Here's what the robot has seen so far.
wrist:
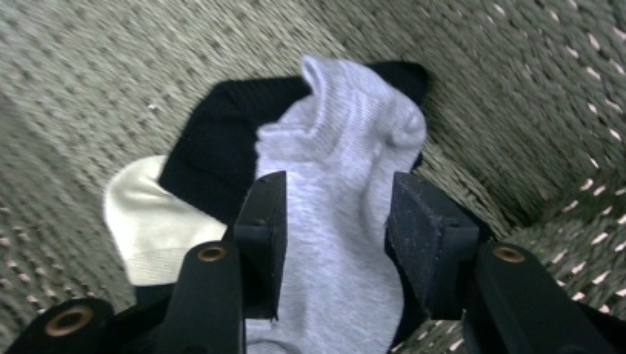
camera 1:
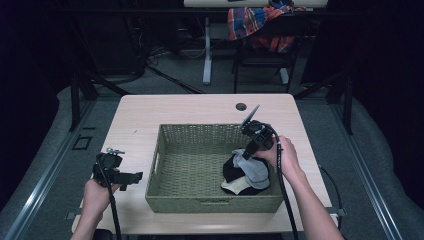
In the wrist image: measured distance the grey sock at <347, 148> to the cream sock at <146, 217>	0.107 meters
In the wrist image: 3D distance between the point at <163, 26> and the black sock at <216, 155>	0.085 meters
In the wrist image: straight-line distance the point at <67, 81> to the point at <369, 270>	0.204 meters
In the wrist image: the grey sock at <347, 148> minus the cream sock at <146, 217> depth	-0.024 meters
